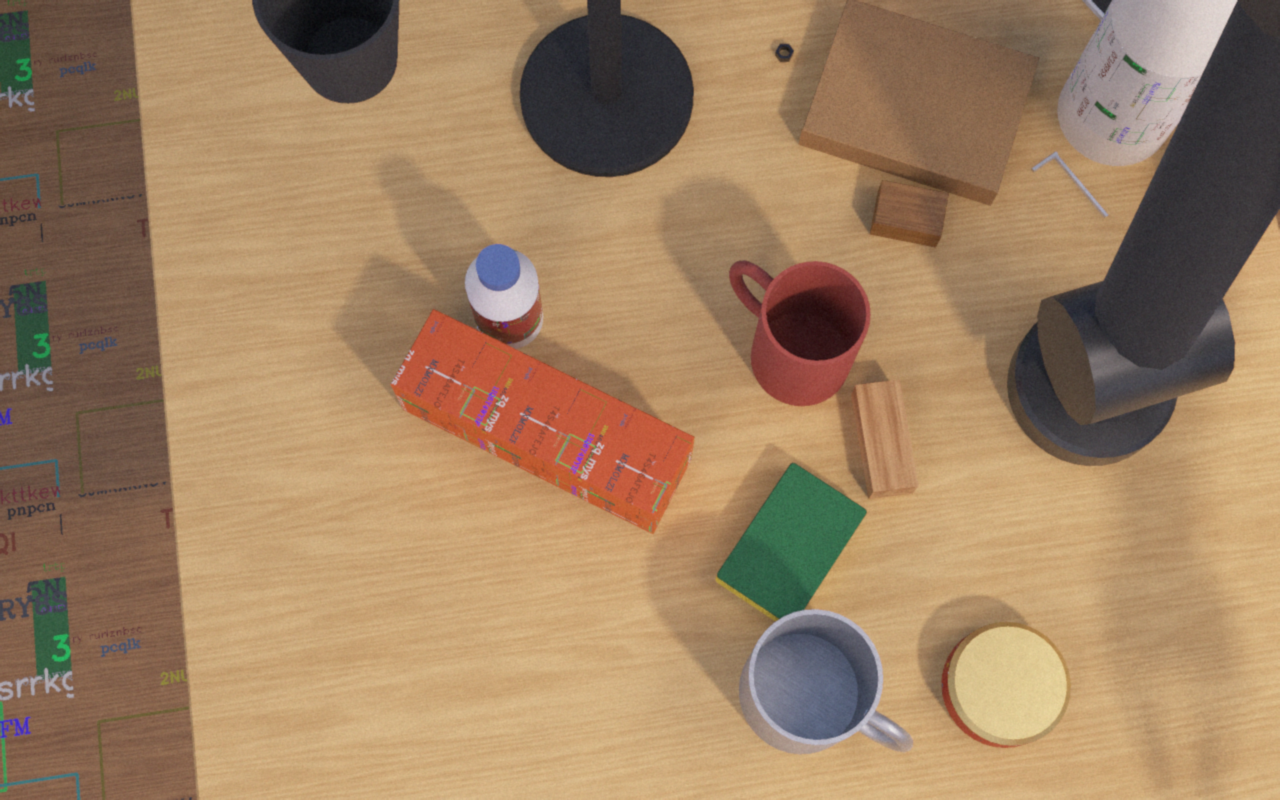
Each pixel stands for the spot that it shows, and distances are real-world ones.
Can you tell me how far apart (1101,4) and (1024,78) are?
4.05 inches

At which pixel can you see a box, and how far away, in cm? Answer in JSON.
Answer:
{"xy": [543, 421], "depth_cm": 118.2}

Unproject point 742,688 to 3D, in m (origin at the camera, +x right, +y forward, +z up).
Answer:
(0.070, 1.169, -0.198)

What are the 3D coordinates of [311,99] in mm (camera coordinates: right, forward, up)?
(-255, 1323, 233)

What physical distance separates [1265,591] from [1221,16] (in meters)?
0.416

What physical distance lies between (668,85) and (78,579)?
110.4 cm

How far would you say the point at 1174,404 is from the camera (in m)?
1.230

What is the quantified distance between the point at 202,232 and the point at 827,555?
0.529 m

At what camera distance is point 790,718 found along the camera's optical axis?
119.9cm

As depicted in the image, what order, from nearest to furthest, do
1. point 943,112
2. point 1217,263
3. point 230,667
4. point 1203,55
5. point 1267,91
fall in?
point 1267,91, point 1217,263, point 1203,55, point 230,667, point 943,112

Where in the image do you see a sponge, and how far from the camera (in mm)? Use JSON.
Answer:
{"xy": [790, 544], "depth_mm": 1209}

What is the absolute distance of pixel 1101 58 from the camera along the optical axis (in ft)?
3.956

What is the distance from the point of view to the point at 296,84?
132.6cm

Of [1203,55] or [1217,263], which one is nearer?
[1217,263]

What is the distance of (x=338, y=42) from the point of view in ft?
3.440

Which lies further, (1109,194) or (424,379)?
(1109,194)

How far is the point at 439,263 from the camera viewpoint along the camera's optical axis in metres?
1.289

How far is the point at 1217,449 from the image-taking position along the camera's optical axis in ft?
4.117

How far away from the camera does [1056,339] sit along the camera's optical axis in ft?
3.763
